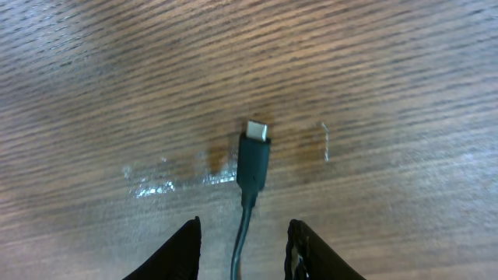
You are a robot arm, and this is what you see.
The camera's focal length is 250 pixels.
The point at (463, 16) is 0.000 m above the table.
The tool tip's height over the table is 0.023 m.
